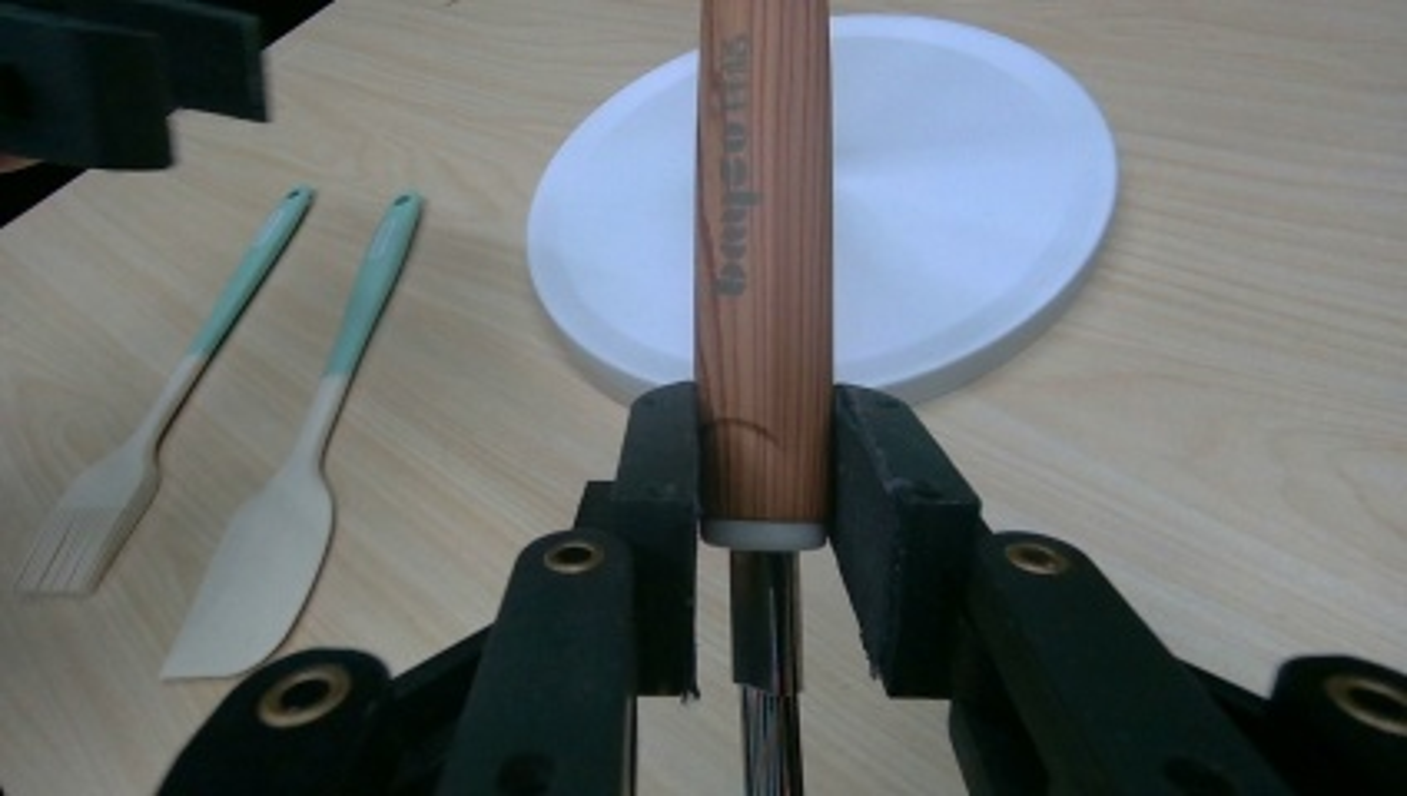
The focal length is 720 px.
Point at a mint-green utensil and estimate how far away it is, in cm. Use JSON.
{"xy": [91, 522], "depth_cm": 24.5}
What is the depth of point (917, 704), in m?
0.16
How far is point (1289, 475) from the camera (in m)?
0.17
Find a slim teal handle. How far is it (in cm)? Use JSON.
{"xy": [280, 223], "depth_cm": 32.9}
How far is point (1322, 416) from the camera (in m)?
0.18
